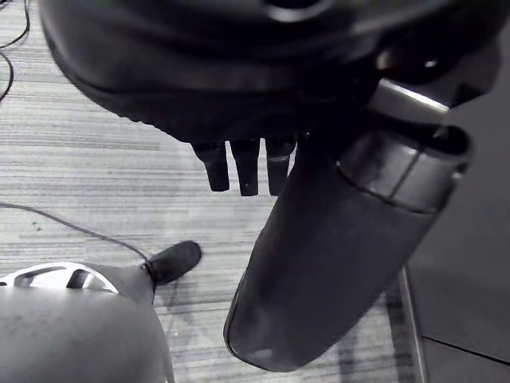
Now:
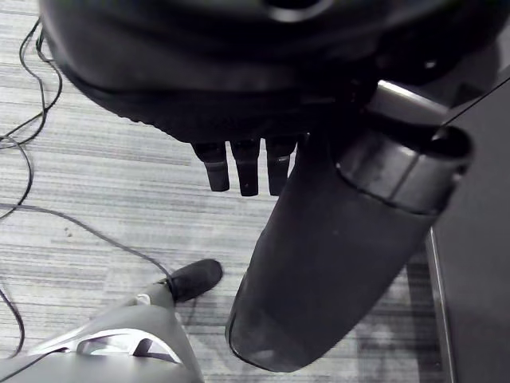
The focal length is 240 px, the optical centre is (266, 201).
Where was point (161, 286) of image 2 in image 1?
[138, 269]
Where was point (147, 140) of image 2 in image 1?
[111, 125]
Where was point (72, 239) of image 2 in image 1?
[42, 233]
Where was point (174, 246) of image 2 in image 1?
[150, 231]
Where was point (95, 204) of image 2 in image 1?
[62, 195]
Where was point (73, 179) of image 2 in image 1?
[36, 172]
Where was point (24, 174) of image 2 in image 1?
out of view
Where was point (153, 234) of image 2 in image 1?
[127, 221]
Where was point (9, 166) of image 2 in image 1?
out of view
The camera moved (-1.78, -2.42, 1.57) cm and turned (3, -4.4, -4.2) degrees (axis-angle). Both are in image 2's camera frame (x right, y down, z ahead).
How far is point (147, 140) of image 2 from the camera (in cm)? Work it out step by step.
In image 1: (111, 125)
Lens distortion: small
Corrected for the turn = (111, 125) rotated by (-3, 4.4, 4.2) degrees = (143, 132)
Shift in y = 132 - 140 = -8 px, too small to triangulate
Depth ≈ 64.5 cm
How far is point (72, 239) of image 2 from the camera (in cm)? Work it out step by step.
In image 1: (42, 233)
Lens distortion: small
Corrected for the turn = (42, 233) rotated by (-3, 4.4, 4.2) degrees = (71, 228)
Shift in y = 228 - 239 = -11 px
Pixels from centre = 228 - 201 = 27 px
Depth = (focal length × move down - pixels from centre × move ahead) / shift = (240 × (-2.42) - 27 × 1.57) / (-11) = (-580.8 - 42.39) / (-11) = -623.19 / (-11) = 56.7 cm
